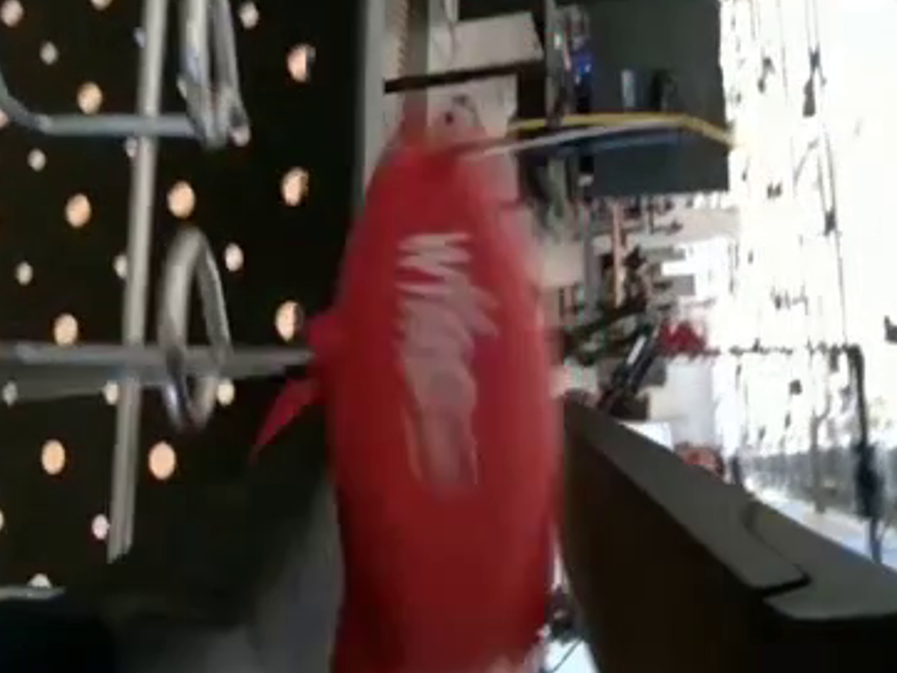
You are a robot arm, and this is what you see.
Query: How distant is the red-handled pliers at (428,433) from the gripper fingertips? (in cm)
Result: 2.8
